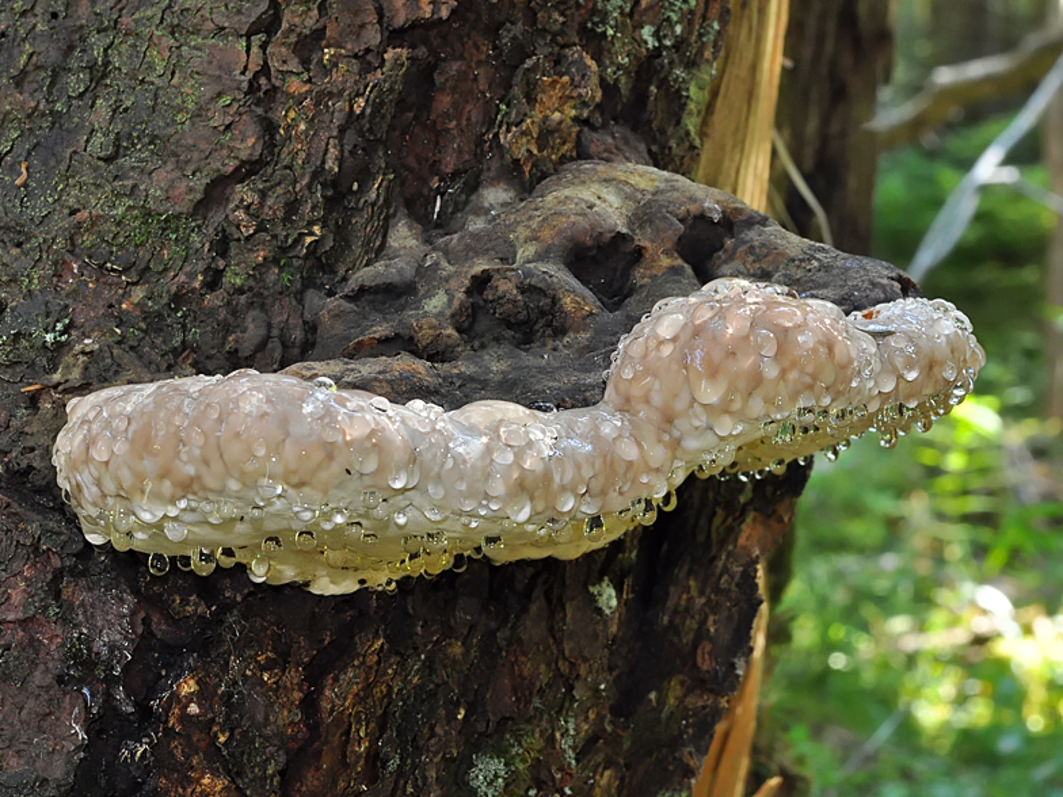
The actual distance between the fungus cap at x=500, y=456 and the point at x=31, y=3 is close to 148mm.
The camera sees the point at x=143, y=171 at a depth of 290mm.
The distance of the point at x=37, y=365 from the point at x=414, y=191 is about 93mm.
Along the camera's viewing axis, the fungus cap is 265mm out.
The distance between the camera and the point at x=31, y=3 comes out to 291mm.
